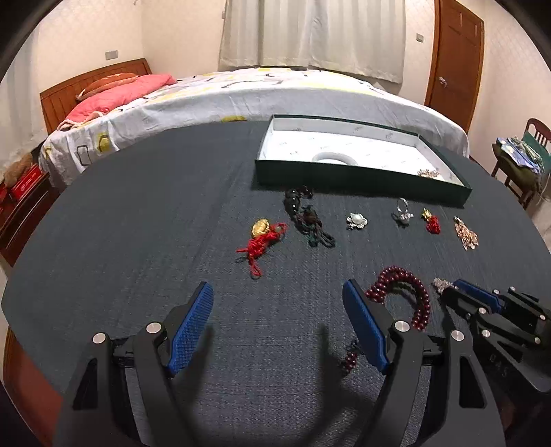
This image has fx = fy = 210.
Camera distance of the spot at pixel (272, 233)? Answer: 7.5 inches
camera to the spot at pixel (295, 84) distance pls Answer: 21.3 inches
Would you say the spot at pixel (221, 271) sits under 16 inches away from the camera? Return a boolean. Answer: true
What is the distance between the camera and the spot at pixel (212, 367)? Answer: 4.6 inches
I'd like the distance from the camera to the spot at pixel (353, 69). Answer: 53.8 inches
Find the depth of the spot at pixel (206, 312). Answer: 3.8 inches
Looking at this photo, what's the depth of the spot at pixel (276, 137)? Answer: 14.5 inches
